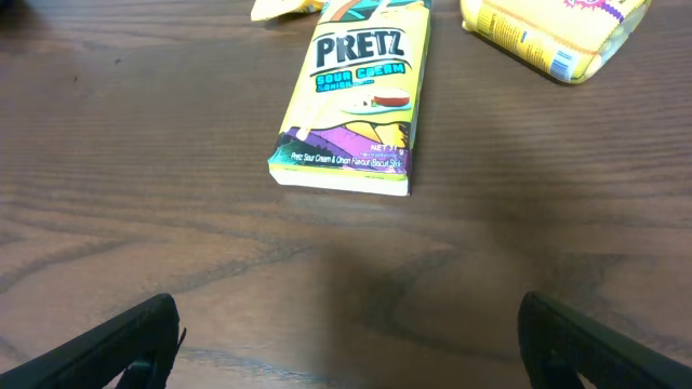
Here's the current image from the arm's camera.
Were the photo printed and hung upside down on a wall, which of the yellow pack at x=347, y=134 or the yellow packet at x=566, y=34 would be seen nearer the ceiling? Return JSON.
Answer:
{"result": "the yellow pack"}
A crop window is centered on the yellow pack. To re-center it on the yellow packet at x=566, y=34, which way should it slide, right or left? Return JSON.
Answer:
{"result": "right"}
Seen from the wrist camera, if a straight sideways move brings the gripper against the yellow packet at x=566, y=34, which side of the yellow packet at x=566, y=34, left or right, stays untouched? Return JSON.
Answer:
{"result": "right"}
